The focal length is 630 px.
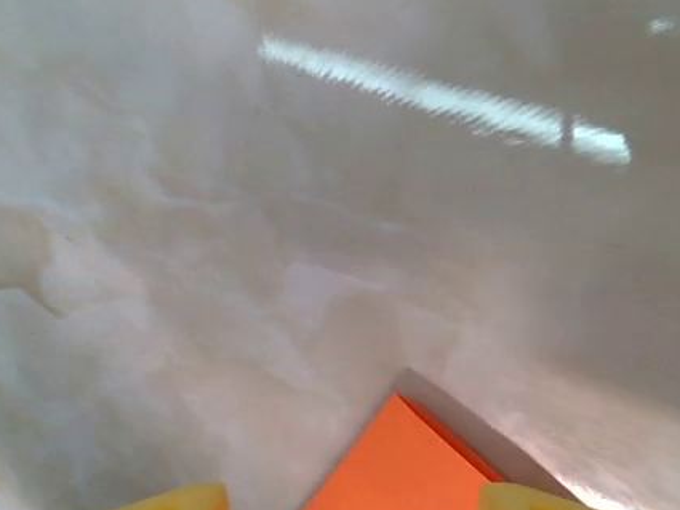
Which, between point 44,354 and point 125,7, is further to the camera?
point 44,354

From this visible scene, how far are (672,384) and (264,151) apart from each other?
0.287ft

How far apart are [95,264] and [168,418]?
0.141ft

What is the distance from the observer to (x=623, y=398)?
109 millimetres

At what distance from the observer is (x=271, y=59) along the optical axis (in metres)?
0.12

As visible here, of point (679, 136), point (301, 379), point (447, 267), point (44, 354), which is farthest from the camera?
point (44, 354)

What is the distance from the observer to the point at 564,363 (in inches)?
4.40

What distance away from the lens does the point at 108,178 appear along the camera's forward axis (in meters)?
0.15

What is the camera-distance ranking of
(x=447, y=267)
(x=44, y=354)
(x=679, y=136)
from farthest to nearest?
(x=44, y=354) → (x=447, y=267) → (x=679, y=136)

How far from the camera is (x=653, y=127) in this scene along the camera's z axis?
0.321 ft

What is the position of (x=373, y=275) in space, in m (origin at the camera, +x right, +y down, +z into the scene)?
(0.007, 0.004, 0.125)

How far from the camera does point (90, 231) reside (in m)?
0.16

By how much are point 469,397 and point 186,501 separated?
6.0 centimetres

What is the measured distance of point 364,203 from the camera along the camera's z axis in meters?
0.12

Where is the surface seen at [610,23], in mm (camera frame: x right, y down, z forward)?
(42, -36, 98)

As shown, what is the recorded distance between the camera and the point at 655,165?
0.10m

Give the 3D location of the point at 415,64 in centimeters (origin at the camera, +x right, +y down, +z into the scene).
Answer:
(1.3, -3.4, 11.2)

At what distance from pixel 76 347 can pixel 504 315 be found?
0.381ft

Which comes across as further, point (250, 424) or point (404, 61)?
point (250, 424)

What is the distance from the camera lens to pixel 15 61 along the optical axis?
0.511 feet

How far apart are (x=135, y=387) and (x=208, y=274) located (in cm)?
4.3

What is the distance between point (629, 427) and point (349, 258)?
6.0 centimetres

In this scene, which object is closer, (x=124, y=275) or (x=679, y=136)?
(x=679, y=136)
